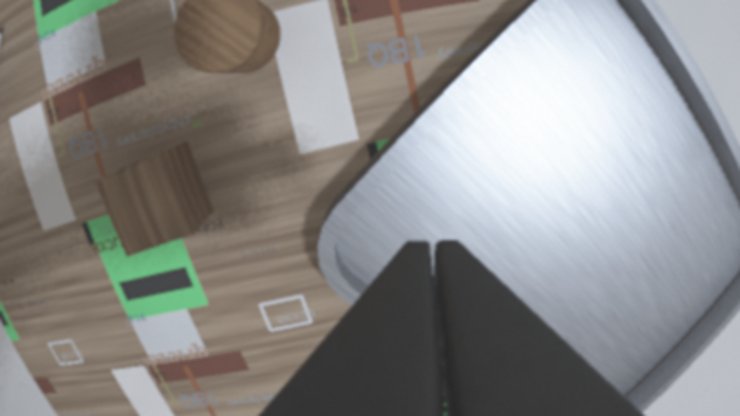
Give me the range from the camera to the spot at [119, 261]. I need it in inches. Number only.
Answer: 8
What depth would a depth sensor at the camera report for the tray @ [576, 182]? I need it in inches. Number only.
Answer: 8
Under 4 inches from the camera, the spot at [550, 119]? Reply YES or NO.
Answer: NO.
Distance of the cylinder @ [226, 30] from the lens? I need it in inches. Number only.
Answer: 5
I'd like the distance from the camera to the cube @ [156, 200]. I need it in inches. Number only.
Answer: 6
